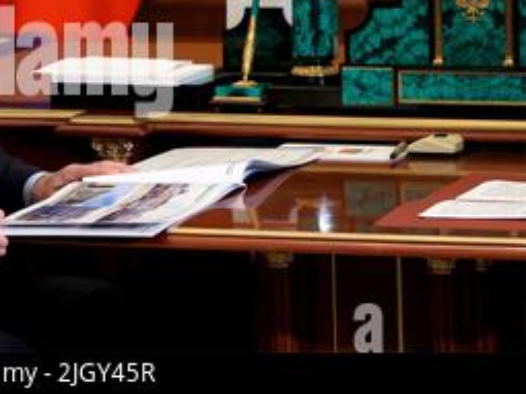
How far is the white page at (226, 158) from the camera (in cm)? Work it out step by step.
Edge pixels: (139, 161), (318, 157)
True size ≈ 30.1 cm
Size in pixels = √((318 − 139)² + (161 − 157)²) = 179 px
Focal length ≈ 3730 px
Distance from the camera = focal length × true size / size in pixels = 3730 × 30.1 / 179 = 627.2 cm
